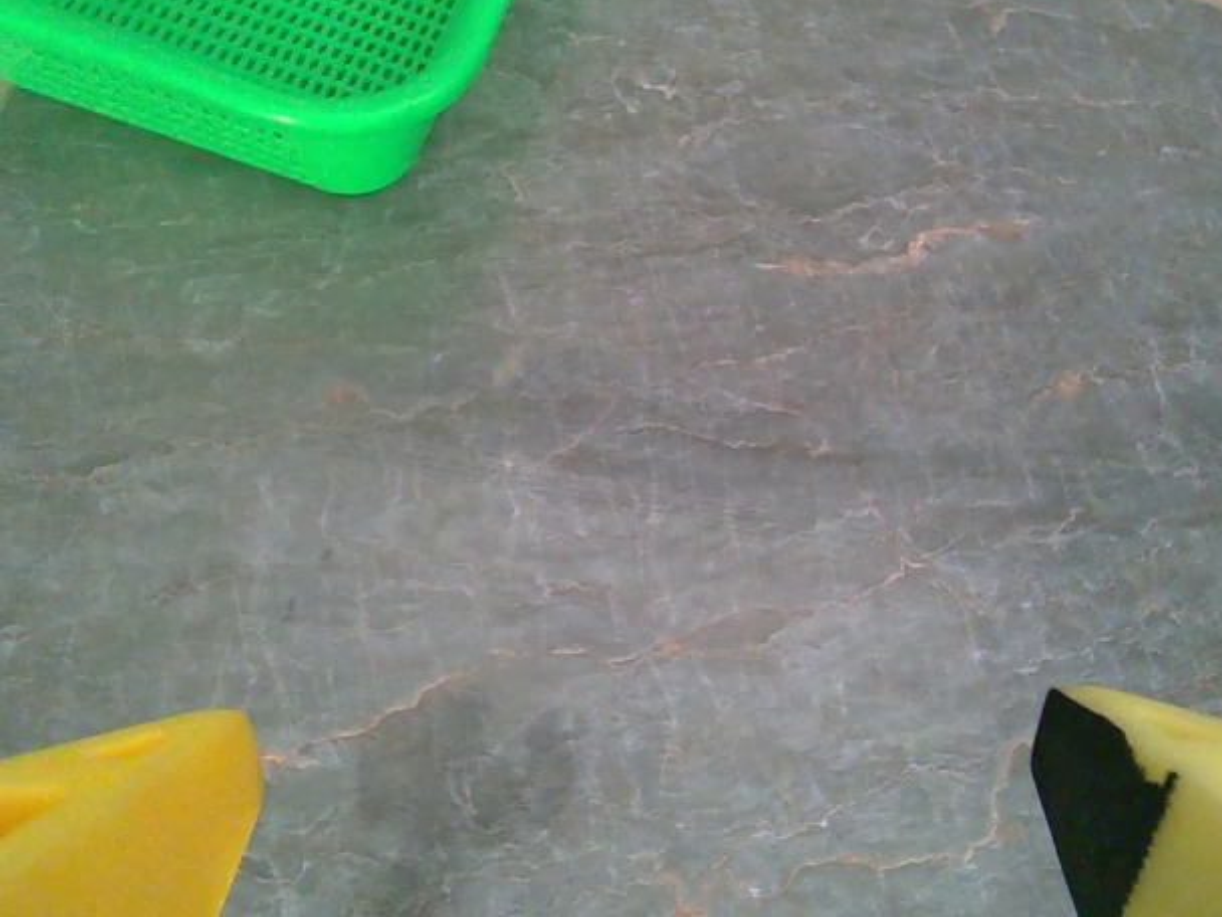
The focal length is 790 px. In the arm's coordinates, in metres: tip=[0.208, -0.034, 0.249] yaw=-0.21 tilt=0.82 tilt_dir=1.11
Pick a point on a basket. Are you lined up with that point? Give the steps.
Basket: at (310, 67)
Spot straight below the gripper: (498, 719)
Gap right in the image ≈ -0.109 m
Gap up in the image ≈ 0.305 m
Image right, in the arm's axes = (cos(yaw), sin(yaw)) = (cos(-0.21), sin(-0.21)) = (0.978, -0.208)
Image up, in the arm's axes = (-sin(yaw), cos(yaw)) = (0.208, 0.978)
Move = gap right · image right + gap up · image up = -0.109 · (0.978, -0.208) + 0.305 · (0.208, 0.978) = (-0.043, 0.321) m
Goal = tip + move = (0.208, -0.034) + (-0.043, 0.321) = (0.165, 0.287) m
Length of the move = √((-0.043)² + 0.321²) = 0.324 m
Lined up (within 0.02 m)? 0.324 ≥ 0.02, so no
